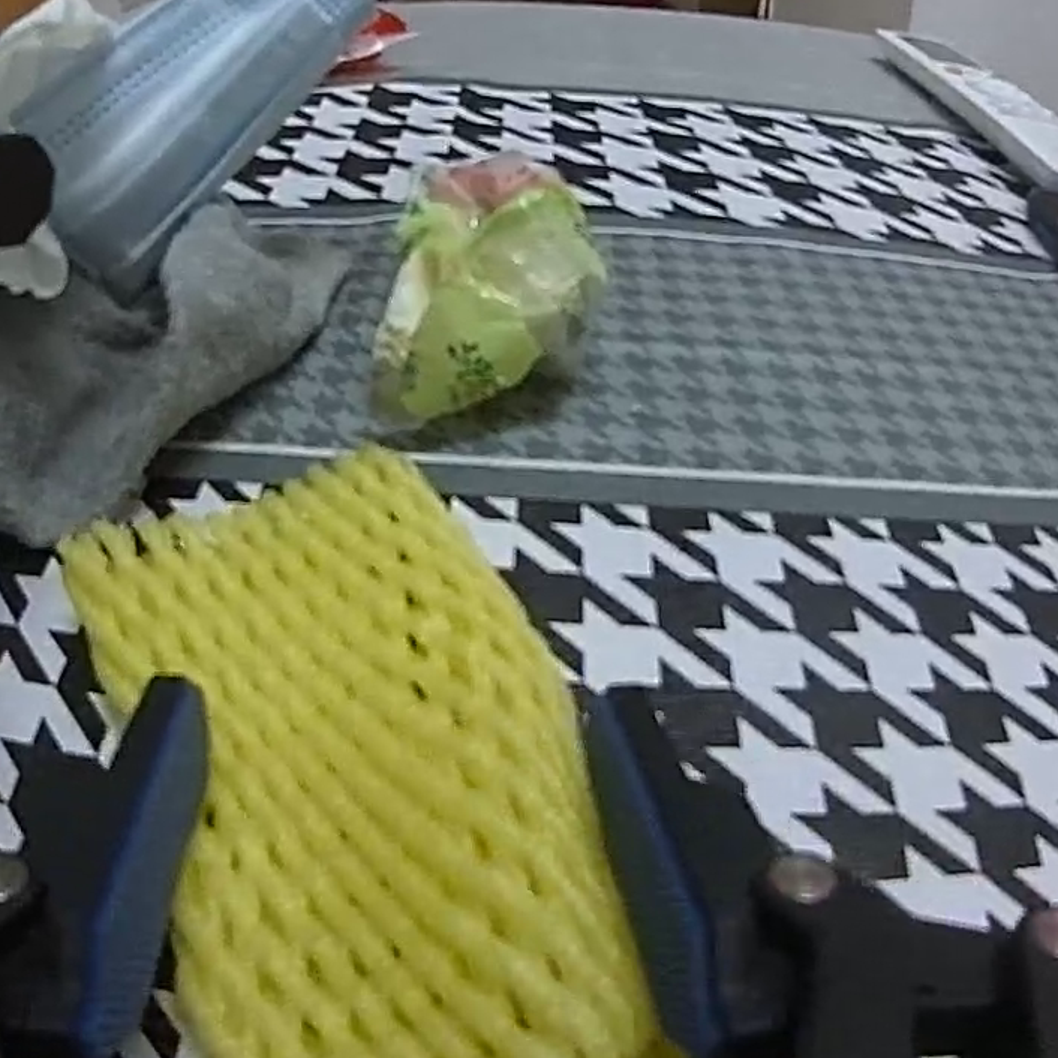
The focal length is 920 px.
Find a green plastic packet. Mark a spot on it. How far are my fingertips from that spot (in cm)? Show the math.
Where the fingertips would meet: at (403, 719), depth ≈ 12.9 cm
Green plastic packet: at (498, 280), depth ≈ 17.8 cm
Forward = object depth − fingertip depth = 17.8 − 12.9 = 4.9 cm
Right of the fingertips ≈ 1.9 cm
Down from the fingertips ≈ -7.3 cm
Distance = √(forward² + right² + down²) = √(4.9² + 1.9² + (-7.3)²) = 9.0 cm
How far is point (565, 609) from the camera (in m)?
0.152
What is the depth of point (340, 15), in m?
0.195
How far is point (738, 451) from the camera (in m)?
0.179
